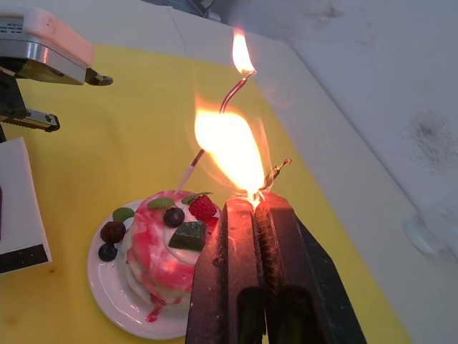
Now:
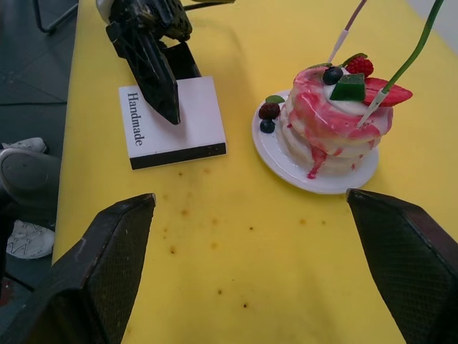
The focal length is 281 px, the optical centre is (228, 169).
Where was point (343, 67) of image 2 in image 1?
[187, 206]
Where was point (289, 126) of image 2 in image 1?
[127, 263]
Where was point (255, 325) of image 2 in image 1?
out of view
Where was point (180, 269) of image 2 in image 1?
out of view
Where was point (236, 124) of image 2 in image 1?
[72, 242]
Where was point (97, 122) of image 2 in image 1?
out of view
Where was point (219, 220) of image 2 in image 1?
out of view
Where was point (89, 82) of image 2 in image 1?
out of view
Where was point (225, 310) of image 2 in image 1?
out of view
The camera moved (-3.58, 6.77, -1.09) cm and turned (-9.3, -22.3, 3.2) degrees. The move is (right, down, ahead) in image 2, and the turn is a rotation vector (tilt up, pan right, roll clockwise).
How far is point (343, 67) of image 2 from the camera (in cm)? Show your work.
Match in image 1: (187, 206)
Lens distortion: small
Without the rotation = (187, 206) rotated by (9.3, 22.3, -3.2) degrees = (299, 159)
Shift in y = 159 - 67 = 92 px
Pixels from centre = 159 - 169 = -10 px
Depth = (focal length * move down - pixels from centre * move ahead) / shift = (281 * 6.77 - (-10) * (-1.09)) / 92 = (1902.37 - 10.9) / 92 = 1891.47 / 92 = 20.6 cm
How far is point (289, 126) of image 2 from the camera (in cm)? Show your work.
Match in image 1: (127, 263)
Lens distortion: small
Without the rotation = (127, 263) rotated by (9.3, 22.3, -3.2) degrees = (246, 212)
Shift in y = 212 - 126 = 86 px
Pixels from centre = 212 - 169 = 43 px
Depth = (focal length * move down - pixels from centre * move ahead) / shift = (281 * 6.77 - 43 * (-1.09)) / 86 = (1902.37 - (-46.87)) / 86 = 1949.24 / 86 = 22.7 cm
